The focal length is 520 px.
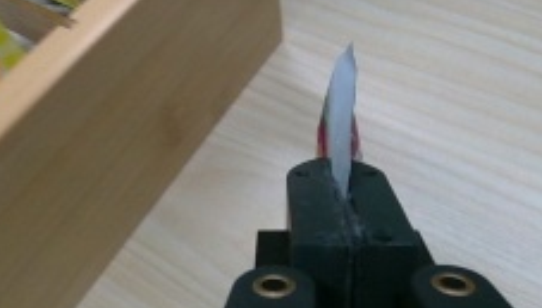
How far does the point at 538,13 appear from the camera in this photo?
22.2 centimetres

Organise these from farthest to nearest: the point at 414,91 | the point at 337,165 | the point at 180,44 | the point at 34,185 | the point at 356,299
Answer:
1. the point at 414,91
2. the point at 180,44
3. the point at 34,185
4. the point at 337,165
5. the point at 356,299

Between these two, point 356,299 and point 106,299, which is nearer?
point 356,299

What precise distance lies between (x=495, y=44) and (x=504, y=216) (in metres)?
0.080

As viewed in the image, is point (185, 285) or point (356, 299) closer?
point (356, 299)

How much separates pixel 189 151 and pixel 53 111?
0.071 metres

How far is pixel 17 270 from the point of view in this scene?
0.138 meters

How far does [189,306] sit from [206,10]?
0.310 feet

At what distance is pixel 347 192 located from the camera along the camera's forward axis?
93 millimetres

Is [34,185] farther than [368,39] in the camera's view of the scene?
No

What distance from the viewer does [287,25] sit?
9.04 inches

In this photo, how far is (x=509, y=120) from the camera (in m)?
0.194

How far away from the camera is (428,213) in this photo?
0.580ft

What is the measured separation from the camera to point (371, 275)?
0.248ft

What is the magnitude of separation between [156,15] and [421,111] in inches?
4.24

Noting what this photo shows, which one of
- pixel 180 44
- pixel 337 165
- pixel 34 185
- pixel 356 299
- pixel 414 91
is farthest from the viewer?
pixel 414 91

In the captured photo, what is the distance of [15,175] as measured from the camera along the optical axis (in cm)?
12.3

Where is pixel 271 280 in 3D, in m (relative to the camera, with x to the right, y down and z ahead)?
(0.000, 0.017, 0.071)

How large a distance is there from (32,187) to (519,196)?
153 millimetres

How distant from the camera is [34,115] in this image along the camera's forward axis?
121 millimetres

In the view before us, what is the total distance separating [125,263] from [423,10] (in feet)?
0.533

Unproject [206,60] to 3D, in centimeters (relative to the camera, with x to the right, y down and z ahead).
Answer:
(-2.2, -3.1, 17.7)

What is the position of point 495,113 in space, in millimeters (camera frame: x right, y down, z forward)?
(86, -15, 197)
